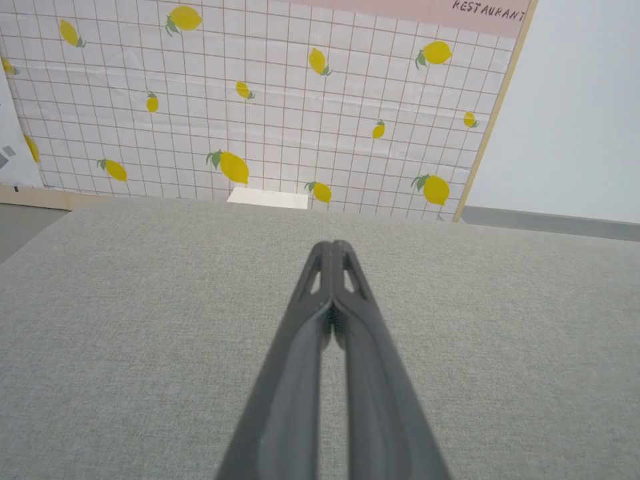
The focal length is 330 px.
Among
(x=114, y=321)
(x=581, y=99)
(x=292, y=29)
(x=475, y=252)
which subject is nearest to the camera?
(x=114, y=321)

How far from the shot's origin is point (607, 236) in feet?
4.062

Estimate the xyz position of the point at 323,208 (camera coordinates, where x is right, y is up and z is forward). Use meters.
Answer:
(0.006, 0.100, 1.015)

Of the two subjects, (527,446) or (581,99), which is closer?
(527,446)

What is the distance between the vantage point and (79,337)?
0.254 metres

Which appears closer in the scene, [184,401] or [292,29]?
[184,401]

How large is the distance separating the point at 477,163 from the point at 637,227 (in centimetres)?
92.0

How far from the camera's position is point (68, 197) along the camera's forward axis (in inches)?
39.78

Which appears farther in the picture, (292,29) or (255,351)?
(292,29)

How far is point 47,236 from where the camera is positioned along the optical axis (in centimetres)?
36.6

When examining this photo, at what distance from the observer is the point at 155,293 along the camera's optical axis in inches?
11.75

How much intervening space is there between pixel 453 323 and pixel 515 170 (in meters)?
1.054

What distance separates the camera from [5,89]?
81.1cm

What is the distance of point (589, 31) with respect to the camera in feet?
2.932

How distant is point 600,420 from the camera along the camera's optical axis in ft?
0.774

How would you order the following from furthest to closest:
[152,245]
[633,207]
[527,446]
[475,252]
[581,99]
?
[633,207] > [581,99] > [475,252] > [152,245] > [527,446]

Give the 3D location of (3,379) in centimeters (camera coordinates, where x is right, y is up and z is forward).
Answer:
(-22.0, -9.7, 21.9)

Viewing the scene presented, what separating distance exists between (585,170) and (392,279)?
47.35 inches

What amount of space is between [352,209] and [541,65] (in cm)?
70.8

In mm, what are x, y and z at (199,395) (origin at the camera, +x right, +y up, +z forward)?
(-82, -105, 224)

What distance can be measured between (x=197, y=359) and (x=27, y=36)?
0.993 meters

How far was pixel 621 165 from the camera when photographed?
1126 millimetres

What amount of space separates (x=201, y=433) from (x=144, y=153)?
91.6cm
